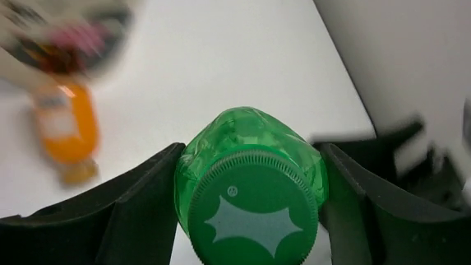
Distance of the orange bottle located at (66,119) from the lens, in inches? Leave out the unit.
14.6
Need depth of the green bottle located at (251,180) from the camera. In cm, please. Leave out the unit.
9.1
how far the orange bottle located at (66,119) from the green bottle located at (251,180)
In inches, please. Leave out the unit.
14.2
